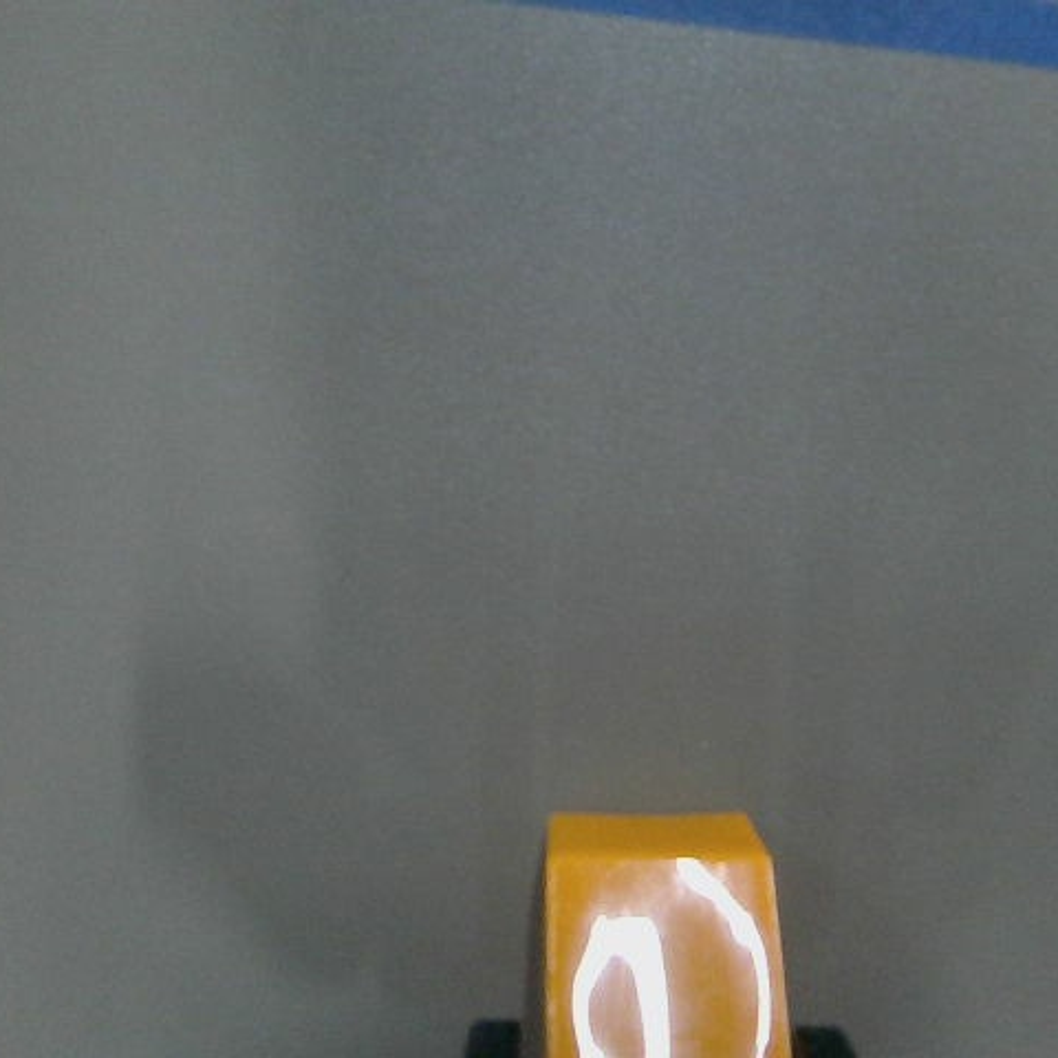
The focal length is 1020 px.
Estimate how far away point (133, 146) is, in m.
0.15
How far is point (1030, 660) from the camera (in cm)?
15.9
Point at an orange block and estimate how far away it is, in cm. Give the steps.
Location: (662, 937)
Edges: (545, 935), (779, 935)
Apparent span = 779 - 545 = 234 px
Physical span ≈ 3.1 cm
Depth = focal length * physical span / apparent span = 1020 * 3.1 / 234 = 13.5 cm
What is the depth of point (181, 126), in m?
0.15
